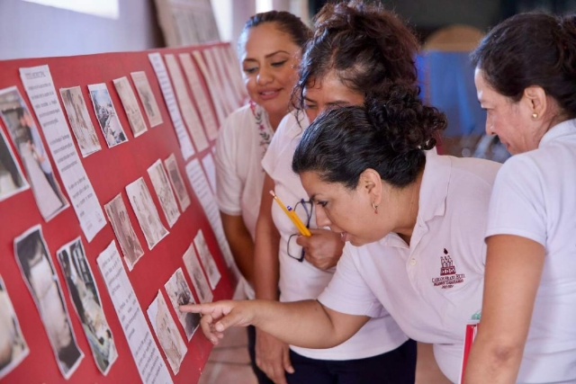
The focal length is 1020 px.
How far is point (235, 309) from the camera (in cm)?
187.0
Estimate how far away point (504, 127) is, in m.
1.757
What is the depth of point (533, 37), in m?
1.694
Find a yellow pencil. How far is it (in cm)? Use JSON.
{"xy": [292, 216], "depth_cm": 206.0}
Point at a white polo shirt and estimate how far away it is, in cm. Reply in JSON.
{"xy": [305, 271], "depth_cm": 210.6}
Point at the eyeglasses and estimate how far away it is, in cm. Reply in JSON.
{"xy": [292, 240], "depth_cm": 210.6}
